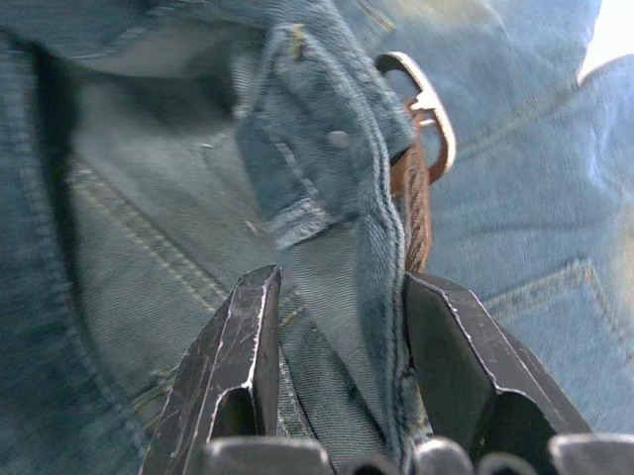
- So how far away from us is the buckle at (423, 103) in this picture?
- 11.2 cm
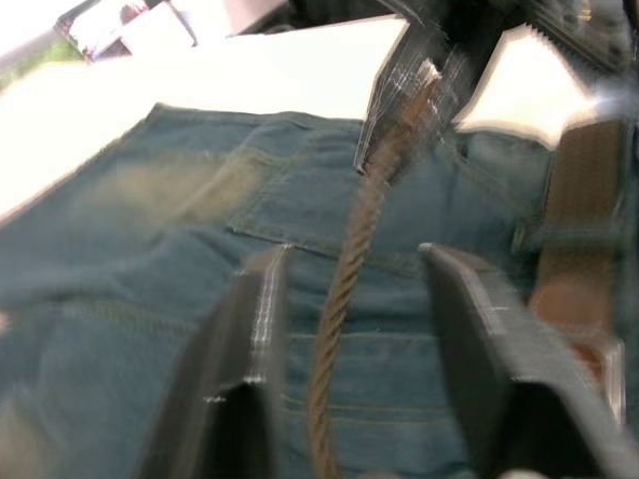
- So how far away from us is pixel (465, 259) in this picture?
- 8.7 cm
